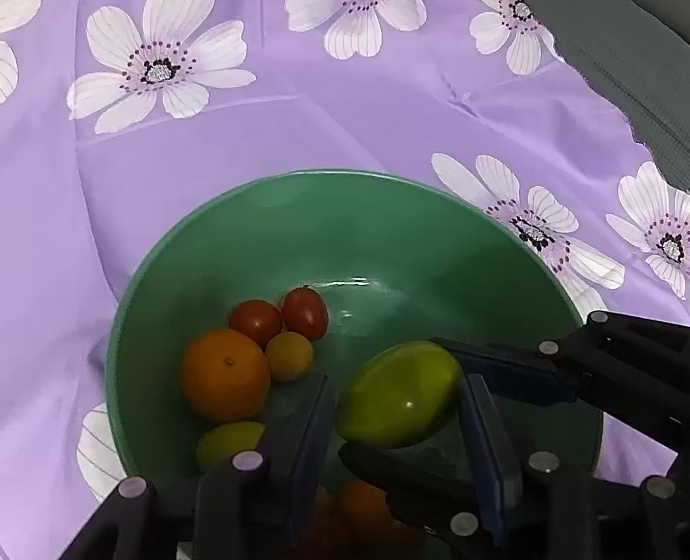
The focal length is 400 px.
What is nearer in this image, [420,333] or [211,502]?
[211,502]

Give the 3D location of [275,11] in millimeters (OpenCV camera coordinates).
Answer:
(-110, -369, 454)

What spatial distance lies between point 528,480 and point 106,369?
13.4cm

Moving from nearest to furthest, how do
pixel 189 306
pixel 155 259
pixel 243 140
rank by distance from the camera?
pixel 155 259 → pixel 189 306 → pixel 243 140

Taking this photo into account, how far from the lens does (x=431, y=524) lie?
0.085 metres

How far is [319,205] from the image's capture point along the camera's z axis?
21.2 centimetres

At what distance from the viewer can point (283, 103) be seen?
39.7cm

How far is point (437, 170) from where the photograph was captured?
382mm

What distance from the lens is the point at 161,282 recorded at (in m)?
0.159

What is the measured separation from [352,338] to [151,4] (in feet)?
1.528

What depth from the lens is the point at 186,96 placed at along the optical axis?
37.0 cm

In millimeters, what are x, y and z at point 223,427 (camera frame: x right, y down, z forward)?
(-55, 64, 161)

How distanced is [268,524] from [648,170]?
0.615 m

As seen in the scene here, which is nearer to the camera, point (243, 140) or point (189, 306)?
point (189, 306)

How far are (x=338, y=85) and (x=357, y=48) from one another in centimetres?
11.5

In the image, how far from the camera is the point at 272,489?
2.85 inches

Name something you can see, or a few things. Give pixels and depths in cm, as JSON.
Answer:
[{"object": "green bowl", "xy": [194, 263], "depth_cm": 17.7}, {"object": "tomatoes", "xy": [306, 313], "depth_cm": 21.2}]

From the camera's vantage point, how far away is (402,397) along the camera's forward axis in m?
0.111
